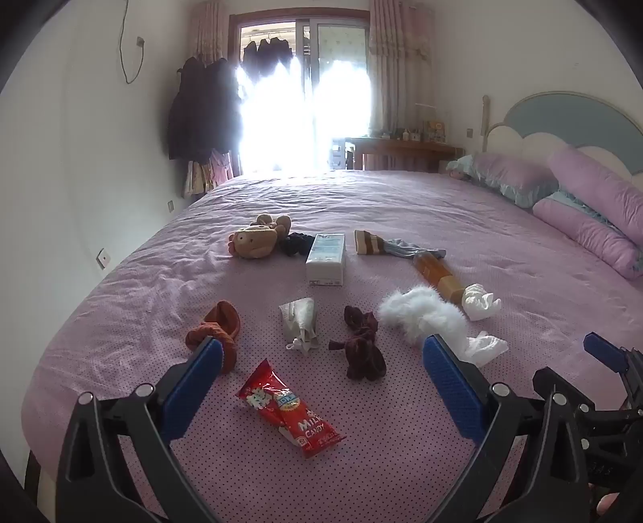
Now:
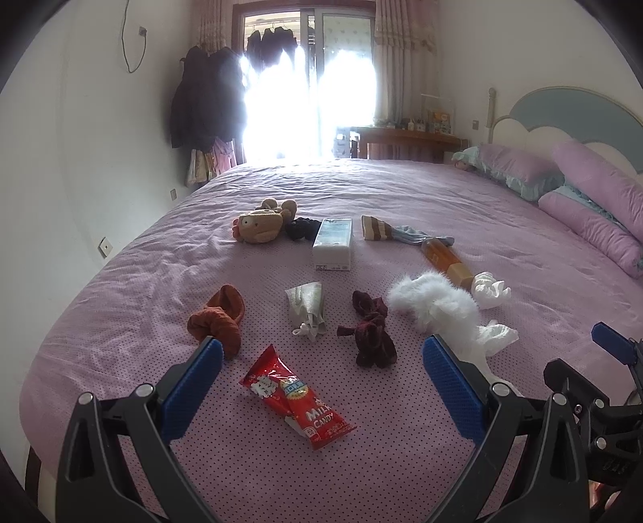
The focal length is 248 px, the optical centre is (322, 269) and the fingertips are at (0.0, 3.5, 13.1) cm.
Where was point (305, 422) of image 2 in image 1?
[297, 432]
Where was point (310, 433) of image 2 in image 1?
[301, 442]
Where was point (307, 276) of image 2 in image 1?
[301, 291]
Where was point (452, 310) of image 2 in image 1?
[440, 324]
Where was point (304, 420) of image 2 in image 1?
[296, 430]
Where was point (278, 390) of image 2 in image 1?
[272, 402]
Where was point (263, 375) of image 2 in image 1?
[257, 387]
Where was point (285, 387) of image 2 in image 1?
[278, 399]
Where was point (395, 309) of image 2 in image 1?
[386, 323]
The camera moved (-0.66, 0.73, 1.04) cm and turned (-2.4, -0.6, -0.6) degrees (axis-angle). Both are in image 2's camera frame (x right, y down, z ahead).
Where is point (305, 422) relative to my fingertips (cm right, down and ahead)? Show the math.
Same point in image 1: (297, 432)
Lens distortion: too large to triangulate
Estimated depth ~ 15.4 cm
Right of the camera ~ -1.2 cm
Down from the camera ~ 11.1 cm
From the fingertips = (right, down, depth) - fingertips = (-1.2, 11.1, 15.4) - (0.0, 3.5, 13.1) = (-1.2, 7.6, 2.3) cm
If I closed now, would that point be between the fingertips? no
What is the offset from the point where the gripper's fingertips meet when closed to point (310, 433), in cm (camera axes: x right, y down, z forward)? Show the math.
Same point in image 1: (301, 442)
Lens distortion: too large to triangulate
Estimated depth ~ 14.8 cm
Right of the camera ~ -0.9 cm
Down from the camera ~ 11.6 cm
From the fingertips = (right, down, depth) - fingertips = (-0.9, 11.6, 14.8) - (0.0, 3.5, 13.1) = (-0.9, 8.1, 1.7) cm
If I closed now, would that point be between the fingertips? no
